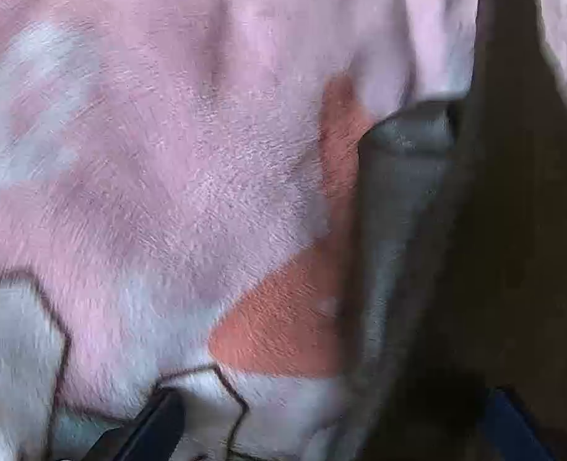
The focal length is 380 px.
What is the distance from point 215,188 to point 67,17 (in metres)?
0.093

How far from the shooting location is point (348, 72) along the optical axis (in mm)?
175

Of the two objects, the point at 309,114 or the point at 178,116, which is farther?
the point at 309,114

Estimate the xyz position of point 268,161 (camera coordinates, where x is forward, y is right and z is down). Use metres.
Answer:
(0.153, -0.006, -0.028)

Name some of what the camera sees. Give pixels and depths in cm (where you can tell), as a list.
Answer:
- large black leather garment (501, 269)
- pink patterned blanket (111, 152): 12.2 cm

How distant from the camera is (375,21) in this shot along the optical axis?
0.608 ft

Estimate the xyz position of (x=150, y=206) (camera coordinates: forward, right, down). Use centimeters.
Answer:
(12.9, -4.7, -0.9)

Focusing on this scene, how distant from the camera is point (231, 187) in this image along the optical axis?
0.145 meters

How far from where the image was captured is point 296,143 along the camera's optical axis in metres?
0.160

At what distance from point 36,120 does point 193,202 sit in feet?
0.220

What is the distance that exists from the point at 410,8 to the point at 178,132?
0.540 feet

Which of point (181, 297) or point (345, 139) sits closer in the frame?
point (181, 297)

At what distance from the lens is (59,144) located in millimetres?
112

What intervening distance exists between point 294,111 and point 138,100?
0.066 meters

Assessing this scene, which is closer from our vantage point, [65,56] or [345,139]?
[65,56]

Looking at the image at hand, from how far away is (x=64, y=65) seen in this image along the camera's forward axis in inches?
4.40

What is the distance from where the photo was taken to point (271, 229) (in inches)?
5.98

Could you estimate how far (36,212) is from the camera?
0.353 ft
